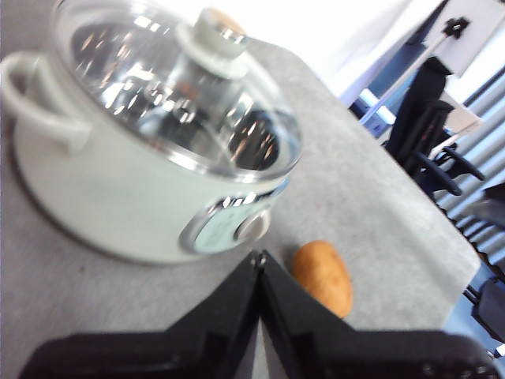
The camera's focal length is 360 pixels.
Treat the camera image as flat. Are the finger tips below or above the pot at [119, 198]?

The finger tips appear below the pot at [119, 198] in the camera image.

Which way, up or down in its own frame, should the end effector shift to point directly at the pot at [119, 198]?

Move down.

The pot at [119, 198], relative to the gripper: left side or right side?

Confirmed: left.

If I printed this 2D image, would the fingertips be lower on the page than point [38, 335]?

No.

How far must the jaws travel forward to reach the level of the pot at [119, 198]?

About 0.144 m.

